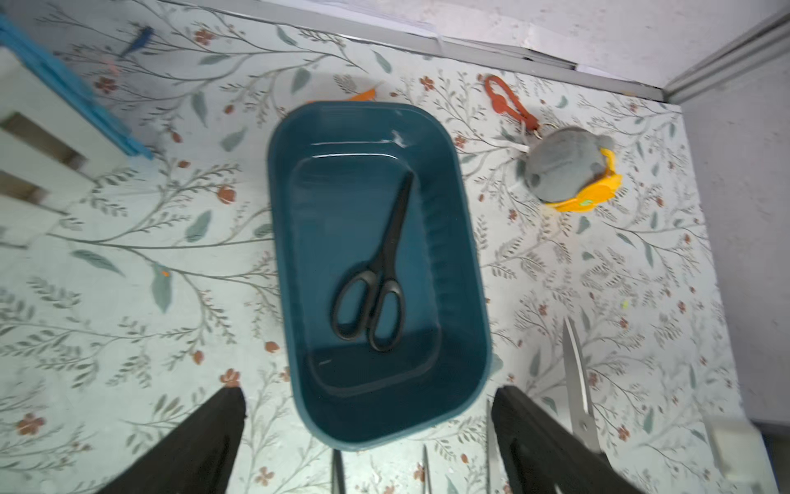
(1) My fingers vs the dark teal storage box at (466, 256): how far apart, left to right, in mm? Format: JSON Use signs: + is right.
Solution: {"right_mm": 82}
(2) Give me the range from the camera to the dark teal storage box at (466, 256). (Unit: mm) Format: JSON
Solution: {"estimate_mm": 255}
